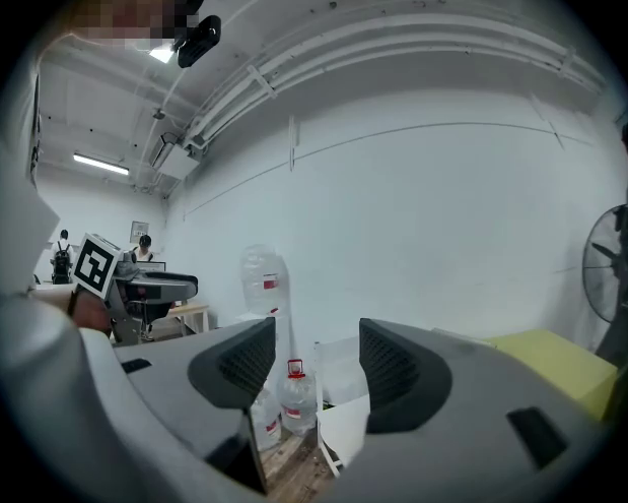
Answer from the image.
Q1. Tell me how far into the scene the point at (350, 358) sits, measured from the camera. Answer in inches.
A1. 28.2 inches

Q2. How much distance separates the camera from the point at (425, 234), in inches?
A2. 30.7 inches

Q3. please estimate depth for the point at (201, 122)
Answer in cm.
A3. 121.8 centimetres

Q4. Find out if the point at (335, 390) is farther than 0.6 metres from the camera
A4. yes

